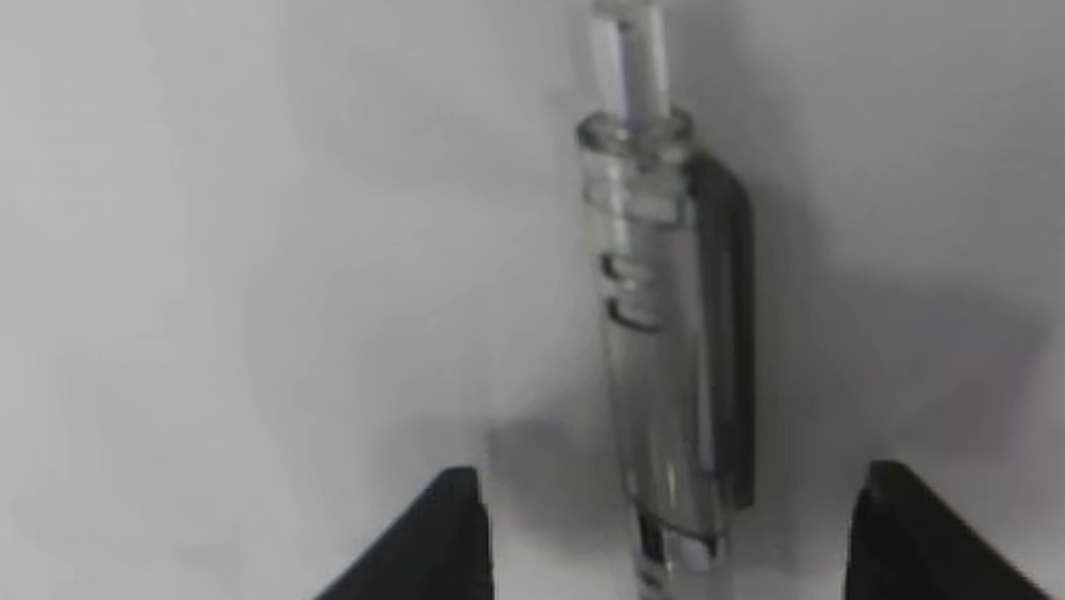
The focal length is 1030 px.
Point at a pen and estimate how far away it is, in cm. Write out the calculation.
Location: (676, 508)
Endpoints: (606, 380), (753, 362)
Size in pixels = √((753 - 606)² + (380 - 362)²) = 148 px
Real size ≈ 1.6 cm
Distance from the camera = focal length · real size / size in pixels = 1030 · 1.6 / 148 = 11.1 cm
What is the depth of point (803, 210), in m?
0.103
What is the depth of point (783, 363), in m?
0.112
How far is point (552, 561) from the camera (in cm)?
12.9
